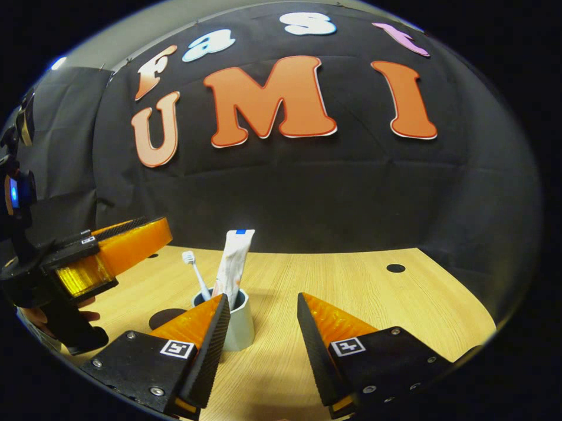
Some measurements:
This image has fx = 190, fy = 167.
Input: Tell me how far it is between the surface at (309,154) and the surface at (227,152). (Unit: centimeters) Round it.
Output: Approximately 23cm.
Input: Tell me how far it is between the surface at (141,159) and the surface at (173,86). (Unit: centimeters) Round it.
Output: Approximately 36cm.
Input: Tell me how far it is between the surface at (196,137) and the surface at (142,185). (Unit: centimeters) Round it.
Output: Approximately 37cm.
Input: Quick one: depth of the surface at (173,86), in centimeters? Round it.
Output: Approximately 45cm.
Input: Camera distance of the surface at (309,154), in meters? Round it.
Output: Approximately 0.47m.
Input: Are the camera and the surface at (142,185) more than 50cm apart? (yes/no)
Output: Yes.
